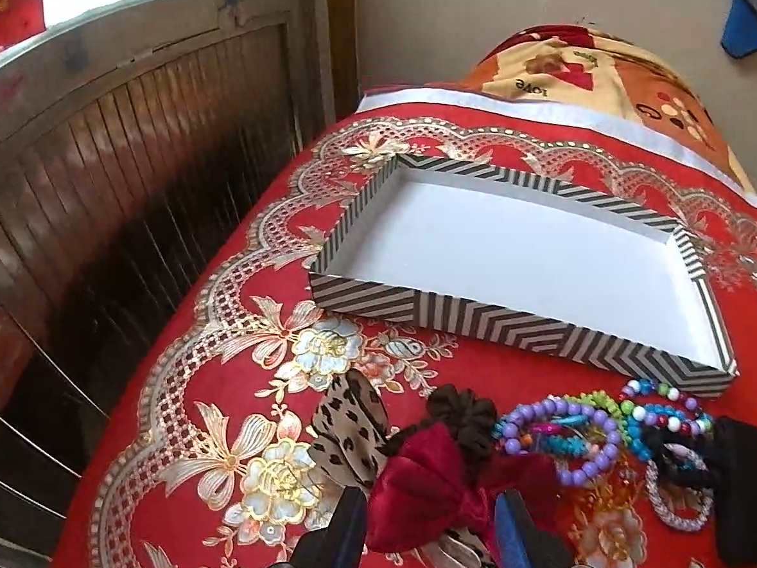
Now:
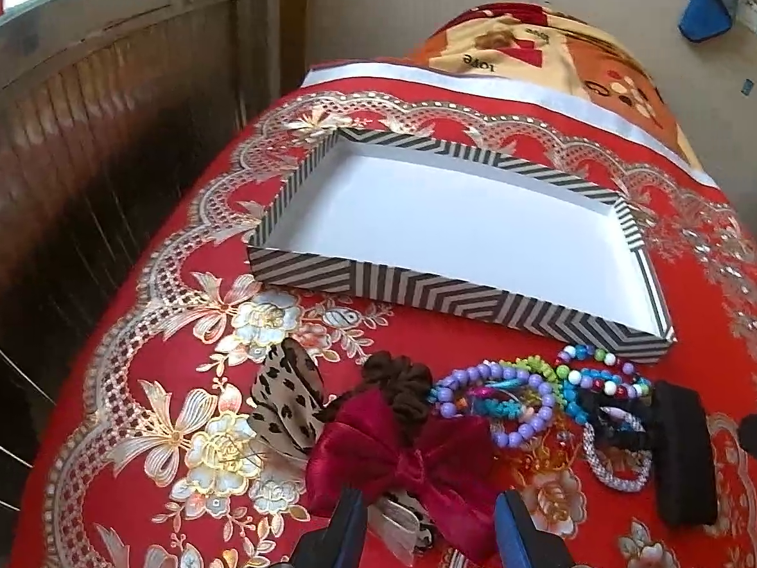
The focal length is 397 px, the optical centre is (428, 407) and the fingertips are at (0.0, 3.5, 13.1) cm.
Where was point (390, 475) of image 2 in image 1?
[453, 512]
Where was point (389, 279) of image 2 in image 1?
[454, 310]
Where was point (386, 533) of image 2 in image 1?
out of view
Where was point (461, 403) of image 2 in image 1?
[526, 440]
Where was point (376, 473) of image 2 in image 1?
[439, 509]
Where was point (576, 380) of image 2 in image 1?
[641, 416]
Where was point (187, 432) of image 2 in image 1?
[243, 457]
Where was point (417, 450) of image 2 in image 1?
[480, 487]
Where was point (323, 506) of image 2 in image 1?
[384, 542]
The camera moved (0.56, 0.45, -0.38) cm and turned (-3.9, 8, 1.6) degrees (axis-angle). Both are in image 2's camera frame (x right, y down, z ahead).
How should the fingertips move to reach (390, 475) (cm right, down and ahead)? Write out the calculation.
In image 1: (453, 512)
Lens distortion: too large to triangulate
Estimated depth ≈ 18.9 cm
Right of the camera = (x − centre x) × depth ÷ focal length = (390 − 428) × 18.9 ÷ 397 = -1.8 cm
Down from the camera = (y − centre y) × depth ÷ focal length = (475 − 407) × 18.9 ÷ 397 = 3.2 cm
From the fingertips = (right, down, depth) − fingertips = (-1.8, 3.2, 18.9) − (0.0, 3.5, 13.1) = (-1.8, -0.3, 5.8) cm
Would the fingertips close on that exact spot? no
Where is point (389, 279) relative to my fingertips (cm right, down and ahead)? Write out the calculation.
In image 1: (454, 310)
Lens distortion: small
Corrected for the turn = (454, 310) rotated by (3.9, -8, -1.6) degrees = (395, 281)
Parallax in x = 395 − 389 = 6 px, too small to triangulate
Estimated depth ≈ 25.4 cm
Right of the camera ≈ -2.6 cm
Down from the camera ≈ -8.6 cm
From the fingertips = (right, down, depth) − fingertips = (-2.6, -8.6, 25.4) − (0.0, 3.5, 13.1) = (-2.6, -12.1, 12.3) cm
Would the fingertips close on that exact spot? no
